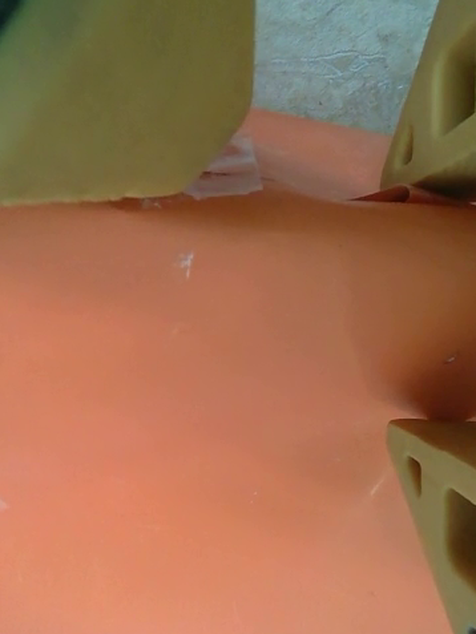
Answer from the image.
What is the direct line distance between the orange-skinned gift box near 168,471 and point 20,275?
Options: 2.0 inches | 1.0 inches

2.0 inches

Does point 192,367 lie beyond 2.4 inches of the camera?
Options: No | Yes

Yes

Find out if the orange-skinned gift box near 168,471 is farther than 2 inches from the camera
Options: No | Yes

Yes

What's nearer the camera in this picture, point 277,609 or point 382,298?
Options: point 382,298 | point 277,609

point 382,298

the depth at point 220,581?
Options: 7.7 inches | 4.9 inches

4.9 inches

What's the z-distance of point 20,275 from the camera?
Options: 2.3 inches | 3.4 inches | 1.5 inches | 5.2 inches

3.4 inches

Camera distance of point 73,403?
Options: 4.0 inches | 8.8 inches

4.0 inches

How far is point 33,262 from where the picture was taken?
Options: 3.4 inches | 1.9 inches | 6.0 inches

3.4 inches

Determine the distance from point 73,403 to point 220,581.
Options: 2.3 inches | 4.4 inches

2.3 inches

